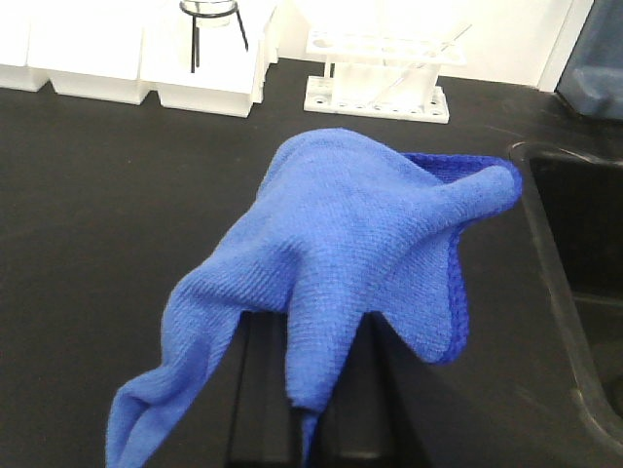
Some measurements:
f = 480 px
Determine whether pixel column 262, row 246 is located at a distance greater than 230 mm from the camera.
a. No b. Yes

a.

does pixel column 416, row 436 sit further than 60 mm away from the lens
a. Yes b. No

a.

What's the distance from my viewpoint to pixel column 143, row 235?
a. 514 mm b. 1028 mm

a.

